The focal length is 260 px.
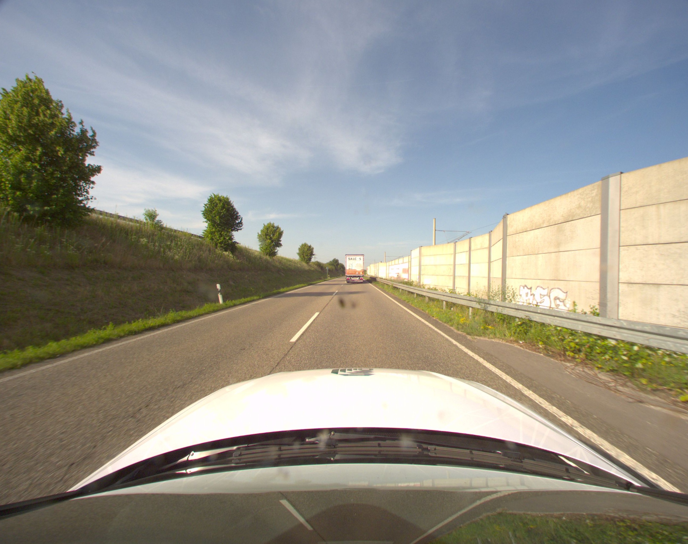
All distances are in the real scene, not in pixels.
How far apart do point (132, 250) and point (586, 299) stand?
778 inches

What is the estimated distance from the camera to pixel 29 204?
10.6 meters

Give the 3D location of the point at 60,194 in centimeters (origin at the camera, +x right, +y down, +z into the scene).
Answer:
(-1216, -316, 1087)

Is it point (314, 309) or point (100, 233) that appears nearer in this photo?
point (314, 309)

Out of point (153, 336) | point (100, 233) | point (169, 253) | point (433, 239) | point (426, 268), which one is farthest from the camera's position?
point (433, 239)

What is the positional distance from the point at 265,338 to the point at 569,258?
10.0 meters

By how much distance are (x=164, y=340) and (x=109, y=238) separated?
12.4m

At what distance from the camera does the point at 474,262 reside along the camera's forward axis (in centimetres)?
1969

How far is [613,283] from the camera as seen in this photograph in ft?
23.8

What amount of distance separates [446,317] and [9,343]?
35.1 ft

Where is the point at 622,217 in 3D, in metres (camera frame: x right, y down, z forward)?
(7.57, -1.45, 7.13)

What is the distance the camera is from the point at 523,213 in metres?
11.2

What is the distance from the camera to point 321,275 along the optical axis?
2731 inches

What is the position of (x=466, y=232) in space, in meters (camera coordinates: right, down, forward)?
(13.80, -4.45, 30.24)

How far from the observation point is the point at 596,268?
306 inches

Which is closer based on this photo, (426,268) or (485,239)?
(485,239)

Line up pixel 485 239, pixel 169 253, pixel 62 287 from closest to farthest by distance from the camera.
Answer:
1. pixel 62 287
2. pixel 169 253
3. pixel 485 239

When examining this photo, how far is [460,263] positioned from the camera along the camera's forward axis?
866 inches

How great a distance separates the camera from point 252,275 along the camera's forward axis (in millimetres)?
24757

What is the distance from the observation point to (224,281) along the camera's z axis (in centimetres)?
1907

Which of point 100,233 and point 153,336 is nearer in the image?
point 153,336

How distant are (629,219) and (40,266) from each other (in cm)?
1849

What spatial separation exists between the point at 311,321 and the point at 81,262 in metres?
10.3
